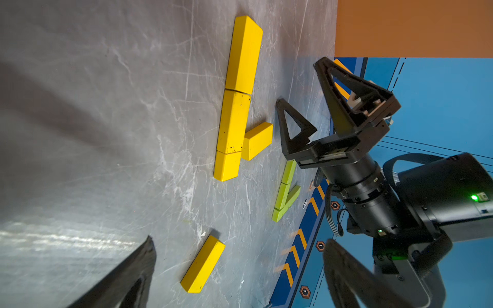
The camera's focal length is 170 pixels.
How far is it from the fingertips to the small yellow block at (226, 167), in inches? 4.0 in
